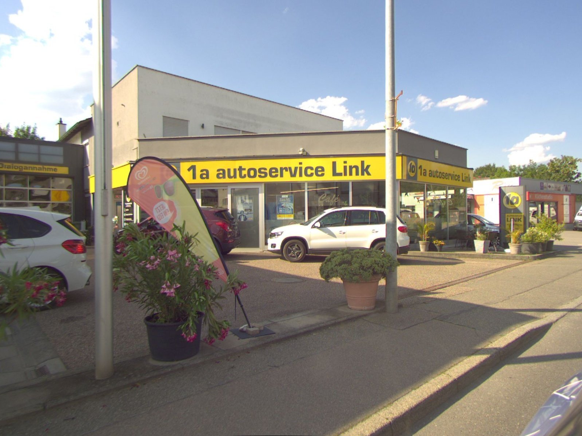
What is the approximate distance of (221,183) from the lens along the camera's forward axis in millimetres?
13192

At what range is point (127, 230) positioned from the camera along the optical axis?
11.5 feet

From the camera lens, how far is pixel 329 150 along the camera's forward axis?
12907 millimetres

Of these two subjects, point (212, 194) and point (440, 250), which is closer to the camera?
point (440, 250)

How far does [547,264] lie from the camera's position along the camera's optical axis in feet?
33.8

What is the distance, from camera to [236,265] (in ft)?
32.4

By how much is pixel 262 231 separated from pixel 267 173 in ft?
6.73

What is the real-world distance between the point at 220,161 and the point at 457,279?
8527 mm

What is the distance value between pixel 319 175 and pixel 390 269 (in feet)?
14.7

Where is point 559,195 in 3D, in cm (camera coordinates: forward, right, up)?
(3426, 2460, 198)

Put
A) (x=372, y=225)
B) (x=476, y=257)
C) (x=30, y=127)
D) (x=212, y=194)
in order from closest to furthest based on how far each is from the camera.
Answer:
(x=372, y=225), (x=476, y=257), (x=212, y=194), (x=30, y=127)

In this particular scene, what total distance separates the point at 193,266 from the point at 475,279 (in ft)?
22.7

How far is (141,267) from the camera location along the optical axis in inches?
377

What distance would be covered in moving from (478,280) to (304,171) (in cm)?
656

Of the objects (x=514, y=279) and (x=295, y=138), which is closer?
(x=514, y=279)

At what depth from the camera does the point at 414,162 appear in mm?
13018

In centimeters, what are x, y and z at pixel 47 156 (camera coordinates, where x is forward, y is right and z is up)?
(1807, -1260, 307)

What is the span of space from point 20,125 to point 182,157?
38.6 meters

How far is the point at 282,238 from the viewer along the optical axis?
1078 centimetres

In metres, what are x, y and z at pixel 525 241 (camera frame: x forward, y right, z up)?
(12.91, 8.12, -0.79)

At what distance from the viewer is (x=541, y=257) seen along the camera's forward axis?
12381mm

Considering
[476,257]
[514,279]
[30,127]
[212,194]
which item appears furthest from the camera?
[30,127]

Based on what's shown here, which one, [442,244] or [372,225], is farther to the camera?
[442,244]
